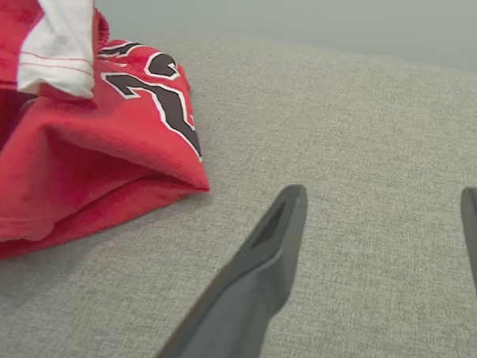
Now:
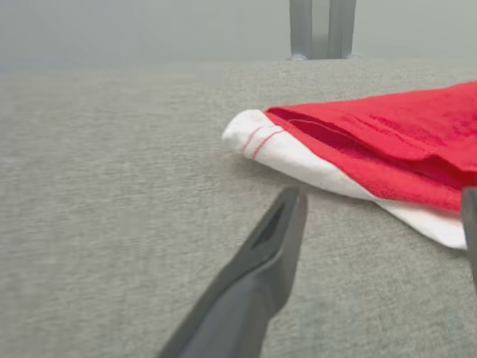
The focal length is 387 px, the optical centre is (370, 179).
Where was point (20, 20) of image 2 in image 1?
[340, 25]
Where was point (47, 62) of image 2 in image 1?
[344, 56]
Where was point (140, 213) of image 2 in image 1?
out of view
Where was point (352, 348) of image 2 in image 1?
out of view
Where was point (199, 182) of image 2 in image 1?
out of view
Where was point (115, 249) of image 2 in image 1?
out of view
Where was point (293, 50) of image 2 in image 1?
out of view
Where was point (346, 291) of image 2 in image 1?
out of view
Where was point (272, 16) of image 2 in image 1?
out of view
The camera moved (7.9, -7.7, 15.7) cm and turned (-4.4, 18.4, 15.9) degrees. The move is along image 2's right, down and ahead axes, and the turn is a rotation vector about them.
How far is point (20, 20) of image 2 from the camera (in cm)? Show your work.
Match in image 1: (340, 25)
Lens distortion: too large to triangulate
Depth by eye ≈ 44.0 cm
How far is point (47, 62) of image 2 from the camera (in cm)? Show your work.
Match in image 1: (344, 56)
Lens distortion: too large to triangulate
Depth by eye ≈ 47.8 cm
